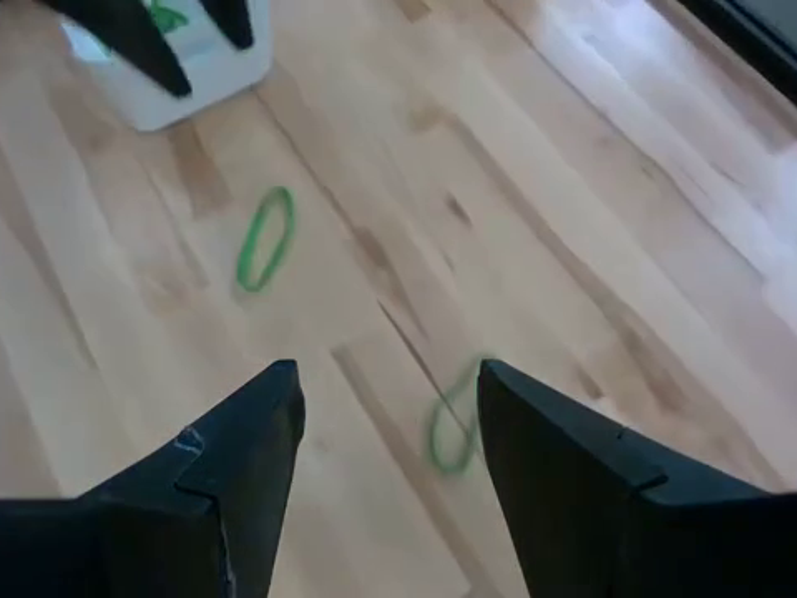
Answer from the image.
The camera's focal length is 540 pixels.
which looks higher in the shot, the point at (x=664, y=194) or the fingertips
the point at (x=664, y=194)

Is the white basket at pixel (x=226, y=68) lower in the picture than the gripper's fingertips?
no

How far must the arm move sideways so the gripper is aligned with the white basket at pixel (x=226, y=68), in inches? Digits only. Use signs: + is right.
-3.9

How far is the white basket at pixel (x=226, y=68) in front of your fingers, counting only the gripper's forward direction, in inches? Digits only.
12.9

